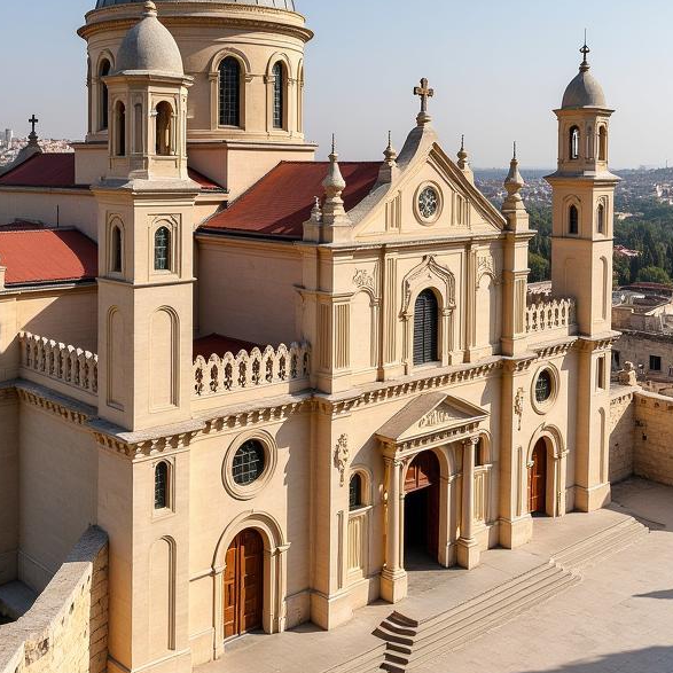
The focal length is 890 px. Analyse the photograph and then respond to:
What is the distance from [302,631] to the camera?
23.3 metres

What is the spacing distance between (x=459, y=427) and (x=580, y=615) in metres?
5.91

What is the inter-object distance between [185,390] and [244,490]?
3489mm

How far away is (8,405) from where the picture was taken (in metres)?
23.8

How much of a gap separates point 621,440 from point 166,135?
23.4m

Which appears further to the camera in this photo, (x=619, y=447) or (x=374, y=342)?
(x=619, y=447)

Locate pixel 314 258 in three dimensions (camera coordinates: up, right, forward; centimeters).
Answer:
(198, -55, 2241)

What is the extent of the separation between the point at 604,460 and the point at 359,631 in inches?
504

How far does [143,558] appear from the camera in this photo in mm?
19537

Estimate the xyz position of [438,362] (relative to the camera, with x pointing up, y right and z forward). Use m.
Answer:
(-0.72, 2.92, 25.82)

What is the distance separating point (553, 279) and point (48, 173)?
18235 mm

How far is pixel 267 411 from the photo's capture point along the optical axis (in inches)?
853

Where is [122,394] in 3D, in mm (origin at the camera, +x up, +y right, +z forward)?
(-1222, -4569, 19139)

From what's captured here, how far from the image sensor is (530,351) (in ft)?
92.3

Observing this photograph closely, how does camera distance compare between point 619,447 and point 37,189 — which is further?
point 619,447

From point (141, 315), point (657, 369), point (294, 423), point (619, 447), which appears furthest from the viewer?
point (657, 369)

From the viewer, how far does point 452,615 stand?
24018 millimetres

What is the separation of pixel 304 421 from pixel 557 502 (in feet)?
39.1

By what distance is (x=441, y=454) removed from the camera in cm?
2616

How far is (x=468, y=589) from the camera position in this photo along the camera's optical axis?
25273 mm

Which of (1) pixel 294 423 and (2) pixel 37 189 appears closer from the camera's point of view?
(1) pixel 294 423

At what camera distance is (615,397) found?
34.5 meters

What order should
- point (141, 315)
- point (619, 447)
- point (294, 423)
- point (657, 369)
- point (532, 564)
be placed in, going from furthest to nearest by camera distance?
1. point (657, 369)
2. point (619, 447)
3. point (532, 564)
4. point (294, 423)
5. point (141, 315)
